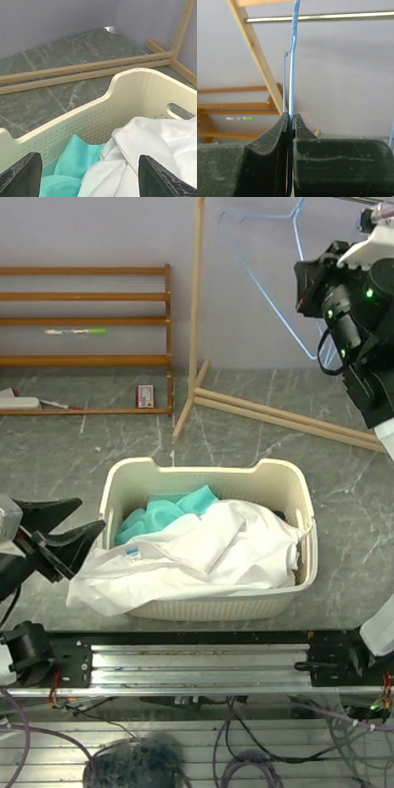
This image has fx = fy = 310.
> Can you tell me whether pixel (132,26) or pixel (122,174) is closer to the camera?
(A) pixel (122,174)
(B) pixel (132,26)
(A)
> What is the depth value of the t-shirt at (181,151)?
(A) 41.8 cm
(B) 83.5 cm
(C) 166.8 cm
(A)
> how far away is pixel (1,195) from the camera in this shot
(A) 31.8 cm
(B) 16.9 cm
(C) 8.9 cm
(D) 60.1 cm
(C)
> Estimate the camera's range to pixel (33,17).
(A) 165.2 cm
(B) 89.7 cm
(B)
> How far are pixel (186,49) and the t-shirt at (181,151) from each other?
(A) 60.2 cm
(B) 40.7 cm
(A)
